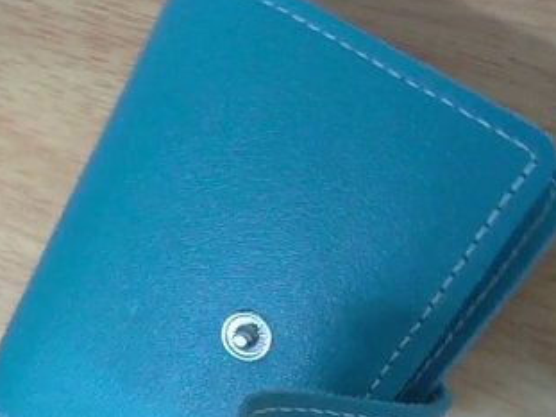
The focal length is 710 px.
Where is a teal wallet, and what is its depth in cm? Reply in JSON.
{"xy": [301, 219], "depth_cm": 11.3}
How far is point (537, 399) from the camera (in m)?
0.123
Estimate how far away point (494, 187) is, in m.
0.101
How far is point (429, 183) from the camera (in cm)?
10.5
